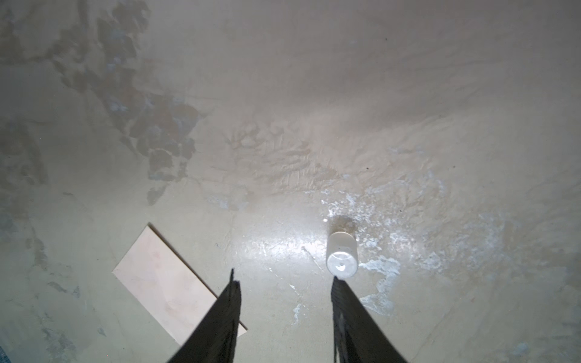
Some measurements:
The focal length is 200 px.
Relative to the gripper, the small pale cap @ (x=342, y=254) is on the right.
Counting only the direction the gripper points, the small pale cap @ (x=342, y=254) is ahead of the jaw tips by 2 inches.
